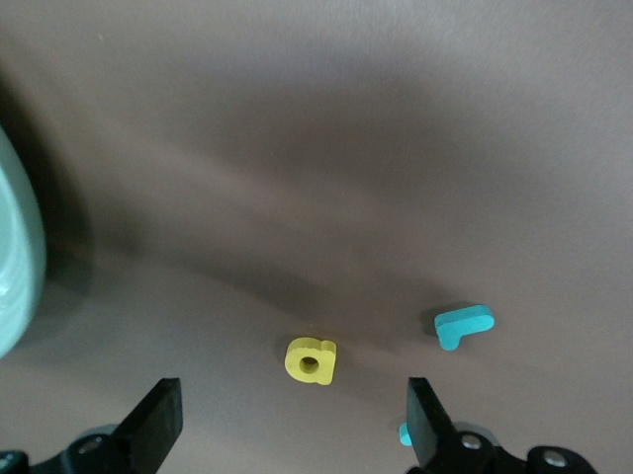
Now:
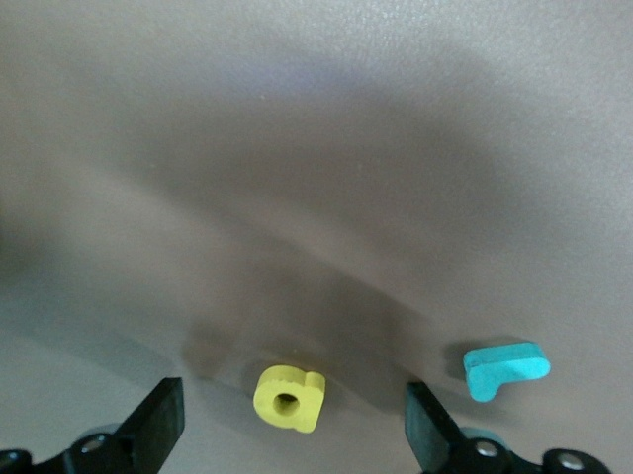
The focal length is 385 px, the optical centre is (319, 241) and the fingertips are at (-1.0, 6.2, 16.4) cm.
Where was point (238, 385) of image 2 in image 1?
[273, 354]
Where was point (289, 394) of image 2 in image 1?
[310, 357]
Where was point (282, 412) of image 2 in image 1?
[306, 371]
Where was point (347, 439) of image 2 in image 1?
[356, 387]
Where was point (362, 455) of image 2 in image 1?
[368, 398]
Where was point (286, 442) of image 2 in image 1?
[311, 394]
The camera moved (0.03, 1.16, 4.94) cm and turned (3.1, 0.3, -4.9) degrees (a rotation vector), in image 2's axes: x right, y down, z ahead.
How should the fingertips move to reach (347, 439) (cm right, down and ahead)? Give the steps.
Same point in image 1: (356, 387)
Lens distortion: small
Corrected for the turn = (356, 387) rotated by (-3.1, -0.3, 4.9) degrees = (341, 414)
Disparity in y = 414 - 439 = -25 px
Pixels from centre = 414 - 241 = 173 px
Depth = (focal length * move down - pixels from centre * move ahead) / disparity = (385 * 1.16 - 173 * 4.94) / (-25) = (446.6 - 854.62) / (-25) = -408.02 / (-25) = 16.3 cm
Right of the camera = (x - centre x) * depth / focal length = (347 - 319) * 16.3 / 385 = 1.2 cm
Down from the camera = (y - centre y) * depth / focal length = (439 - 241) * 16.3 / 385 = 8.4 cm
From the fingertips = (right, down, depth) - fingertips = (1.2, 8.4, 16.3) - (-1.0, 6.2, 16.4) = (2.2, 2.2, -0.1) cm
Between the fingers? no
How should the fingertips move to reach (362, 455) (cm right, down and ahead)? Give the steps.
Same point in image 1: (368, 398)
Lens distortion: small
Corrected for the turn = (368, 398) rotated by (-3.1, -0.3, 4.9) degrees = (352, 426)
Disparity in y = 426 - 455 = -29 px
Pixels from centre = 426 - 241 = 185 px
Depth = (focal length * move down - pixels from centre * move ahead) / disparity = (385 * 1.16 - 185 * 4.94) / (-29) = (446.6 - 913.9) / (-29) = -467.3 / (-29) = 16.1 cm
Right of the camera: about 1.8 cm
Down from the camera: about 9.1 cm
From the fingertips = (right, down, depth) - fingertips = (1.8, 9.1, 16.1) - (-1.0, 6.2, 16.4) = (2.8, 2.9, -0.3) cm
Between the fingers? no
